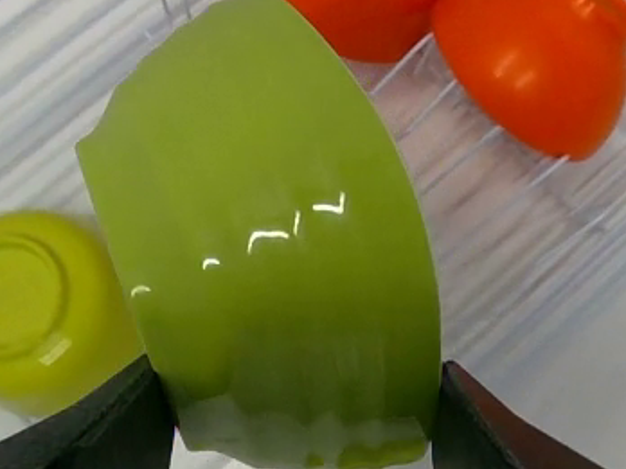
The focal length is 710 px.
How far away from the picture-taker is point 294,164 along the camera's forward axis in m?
0.12

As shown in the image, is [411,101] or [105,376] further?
[411,101]

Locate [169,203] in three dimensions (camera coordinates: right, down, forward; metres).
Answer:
(-0.023, -0.005, 0.118)

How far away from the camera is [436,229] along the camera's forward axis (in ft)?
1.34

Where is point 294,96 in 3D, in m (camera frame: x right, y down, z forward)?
(-0.003, -0.023, 0.121)

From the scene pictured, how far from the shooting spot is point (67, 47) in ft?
1.50

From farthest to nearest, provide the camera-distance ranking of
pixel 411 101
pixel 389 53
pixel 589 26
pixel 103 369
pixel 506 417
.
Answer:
pixel 411 101
pixel 389 53
pixel 103 369
pixel 589 26
pixel 506 417

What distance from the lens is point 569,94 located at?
12.53 inches

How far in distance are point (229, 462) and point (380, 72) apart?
24.7 cm

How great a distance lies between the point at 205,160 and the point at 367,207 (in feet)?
0.09

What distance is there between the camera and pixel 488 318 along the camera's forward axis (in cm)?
39.0

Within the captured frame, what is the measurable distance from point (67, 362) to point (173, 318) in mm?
240

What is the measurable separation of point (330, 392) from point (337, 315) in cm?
1.5

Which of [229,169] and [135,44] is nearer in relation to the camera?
[229,169]

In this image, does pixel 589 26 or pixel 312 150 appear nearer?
pixel 312 150

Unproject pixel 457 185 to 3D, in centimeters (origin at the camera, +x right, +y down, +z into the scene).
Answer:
(8.5, -2.8, 41.5)

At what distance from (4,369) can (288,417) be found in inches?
9.83

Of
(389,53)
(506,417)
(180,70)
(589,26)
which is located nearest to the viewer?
(506,417)

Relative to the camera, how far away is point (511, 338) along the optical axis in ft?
1.26

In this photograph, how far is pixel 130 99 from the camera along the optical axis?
133 millimetres

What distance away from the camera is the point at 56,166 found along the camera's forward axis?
434mm

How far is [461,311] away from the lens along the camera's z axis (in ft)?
1.29

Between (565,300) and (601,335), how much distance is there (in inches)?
1.07
